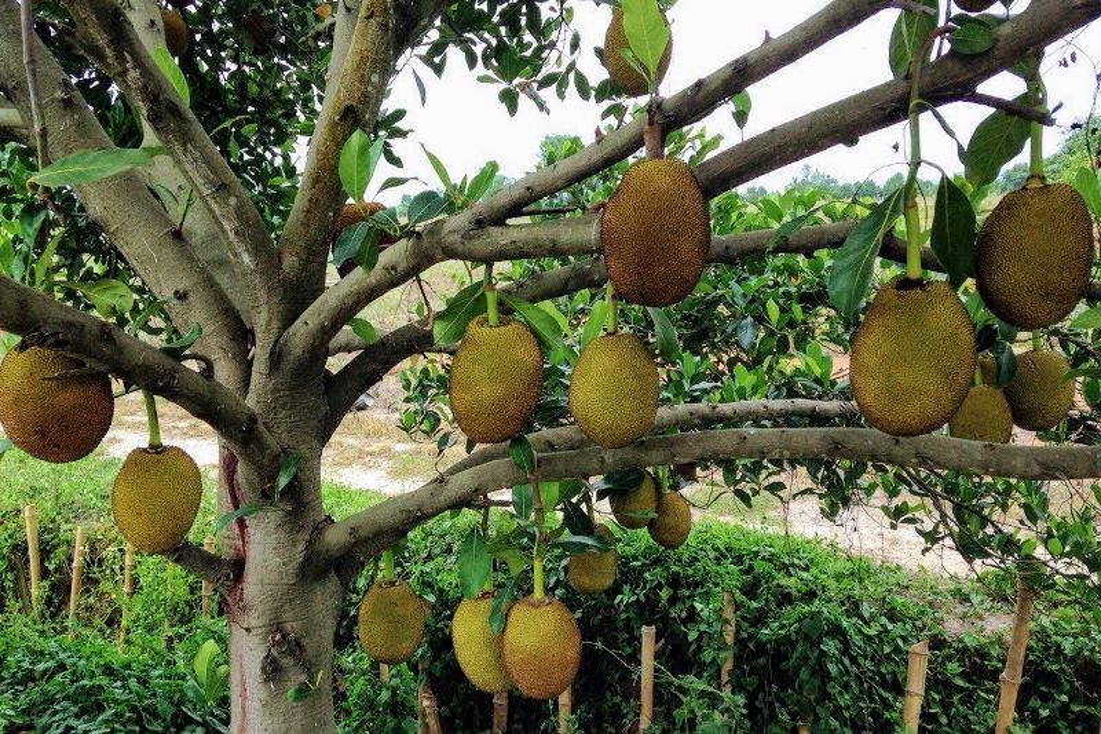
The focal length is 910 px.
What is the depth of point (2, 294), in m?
1.111
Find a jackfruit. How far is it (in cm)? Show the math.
Location: (913, 357)
Opposite edges: (899, 434), (925, 281)
Size in the image = √((925 - 899)² + (434 - 281)²) = 155 px
Physical size ≈ 20.5 cm
Depth = focal length × physical size / size in the image = 910 × 20.5 / 155 = 120.4 cm
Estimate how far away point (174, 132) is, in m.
1.588
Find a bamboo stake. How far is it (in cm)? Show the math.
Location: (1014, 656)
Opposite edges: (1002, 733), (1023, 576)
Size in the image = √((1023 - 1002)² + (733 - 576)²) = 158 px
Physical size ≈ 58.7 cm
Depth = focal length × physical size / size in the image = 910 × 58.7 / 158 = 338.1 cm
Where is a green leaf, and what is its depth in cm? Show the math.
Location: (862, 255)
Opposite edges: (837, 310), (895, 189)
Size in the image = √((895 - 837)² + (310 - 189)²) = 134 px
Physical size ≈ 17.9 cm
Depth = focal length × physical size / size in the image = 910 × 17.9 / 134 = 121.6 cm
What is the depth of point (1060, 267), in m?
1.198
